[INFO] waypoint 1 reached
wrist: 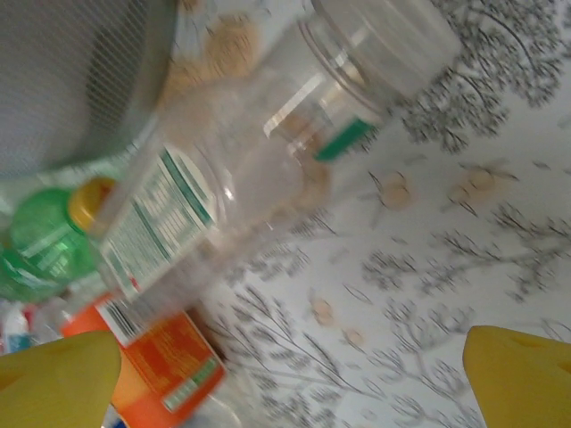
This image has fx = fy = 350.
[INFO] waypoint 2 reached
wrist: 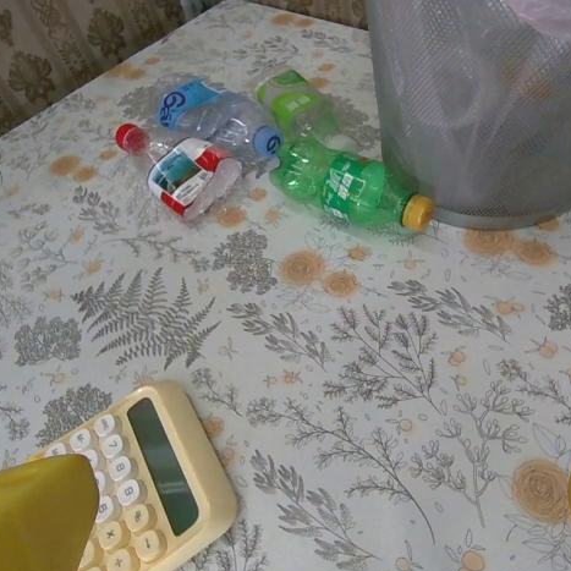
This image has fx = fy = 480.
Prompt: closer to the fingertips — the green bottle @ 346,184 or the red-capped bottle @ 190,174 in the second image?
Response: the green bottle

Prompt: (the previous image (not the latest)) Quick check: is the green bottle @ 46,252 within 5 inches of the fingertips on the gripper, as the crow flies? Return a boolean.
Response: false

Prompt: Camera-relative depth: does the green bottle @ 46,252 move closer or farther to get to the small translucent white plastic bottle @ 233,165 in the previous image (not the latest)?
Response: closer

